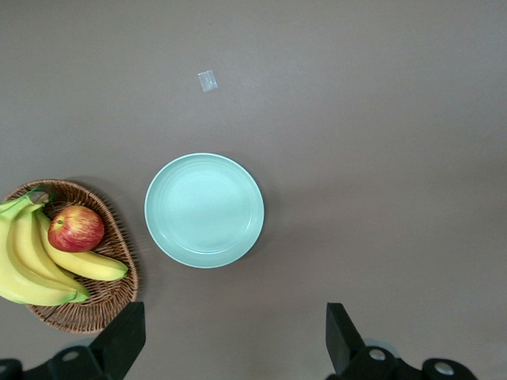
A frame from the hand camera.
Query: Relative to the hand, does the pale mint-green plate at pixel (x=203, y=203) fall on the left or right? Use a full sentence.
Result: With the gripper as reference, the pale mint-green plate sits to the left.
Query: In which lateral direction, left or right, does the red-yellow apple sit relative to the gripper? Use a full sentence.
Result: Horizontally, the red-yellow apple is offset from the gripper to the left.
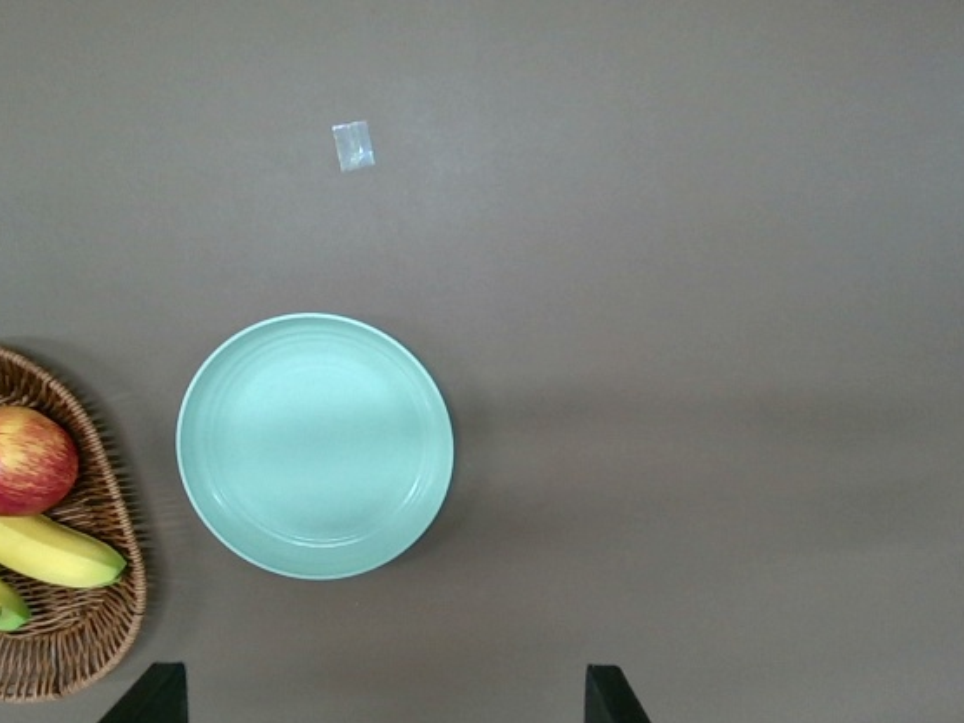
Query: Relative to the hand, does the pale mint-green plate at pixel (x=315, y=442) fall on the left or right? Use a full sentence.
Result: With the gripper as reference, the pale mint-green plate sits to the left.
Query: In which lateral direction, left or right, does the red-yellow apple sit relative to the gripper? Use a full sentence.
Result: Horizontally, the red-yellow apple is offset from the gripper to the left.
